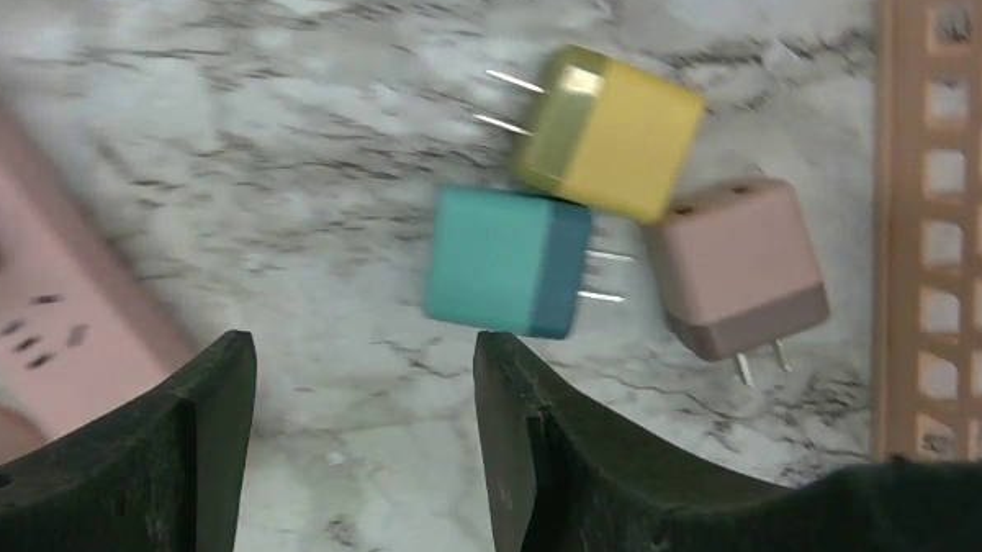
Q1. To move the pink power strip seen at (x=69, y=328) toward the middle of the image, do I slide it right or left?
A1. right

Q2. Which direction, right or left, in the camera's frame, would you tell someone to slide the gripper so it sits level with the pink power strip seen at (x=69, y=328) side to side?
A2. left

